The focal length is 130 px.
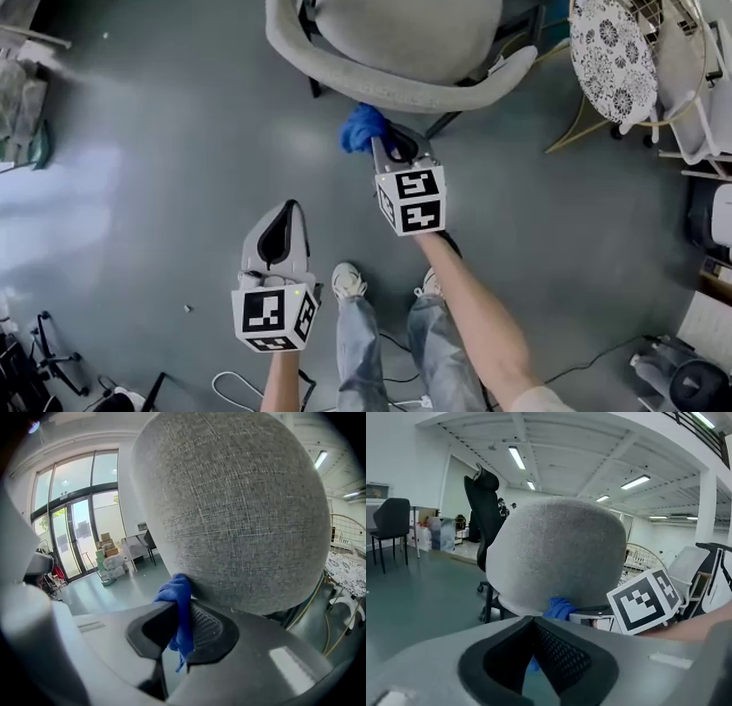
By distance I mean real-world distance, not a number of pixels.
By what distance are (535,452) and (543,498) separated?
3.77 metres

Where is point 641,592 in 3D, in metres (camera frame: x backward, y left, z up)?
(-0.146, -0.114, -0.040)

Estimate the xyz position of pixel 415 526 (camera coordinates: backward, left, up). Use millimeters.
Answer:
(-1240, 1809, 438)

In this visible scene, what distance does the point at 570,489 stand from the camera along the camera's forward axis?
5.26 meters

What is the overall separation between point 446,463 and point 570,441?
2.96 m

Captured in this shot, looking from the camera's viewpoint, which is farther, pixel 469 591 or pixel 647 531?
pixel 647 531

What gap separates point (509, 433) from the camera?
2036 millimetres

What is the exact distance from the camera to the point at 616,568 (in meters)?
0.30

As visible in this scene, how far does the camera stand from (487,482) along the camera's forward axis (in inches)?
35.12

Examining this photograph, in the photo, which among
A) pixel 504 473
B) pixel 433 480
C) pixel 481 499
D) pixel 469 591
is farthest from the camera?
pixel 504 473

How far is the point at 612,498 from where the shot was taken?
195.92 inches

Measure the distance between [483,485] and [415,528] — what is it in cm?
138.9

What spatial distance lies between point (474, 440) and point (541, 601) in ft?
13.15

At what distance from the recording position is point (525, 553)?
0.27 metres

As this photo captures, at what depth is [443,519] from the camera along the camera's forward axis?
86.08 inches

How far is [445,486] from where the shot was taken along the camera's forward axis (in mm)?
2494

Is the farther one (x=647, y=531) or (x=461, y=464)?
(x=647, y=531)

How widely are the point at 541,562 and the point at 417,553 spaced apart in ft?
6.88

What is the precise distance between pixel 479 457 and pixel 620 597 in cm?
506.3

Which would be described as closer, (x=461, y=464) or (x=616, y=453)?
(x=616, y=453)

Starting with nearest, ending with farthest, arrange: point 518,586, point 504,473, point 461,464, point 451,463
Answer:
point 518,586 → point 451,463 → point 461,464 → point 504,473

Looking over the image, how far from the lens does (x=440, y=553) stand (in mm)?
1849

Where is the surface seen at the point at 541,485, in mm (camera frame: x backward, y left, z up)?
(-5023, 265, 3078)
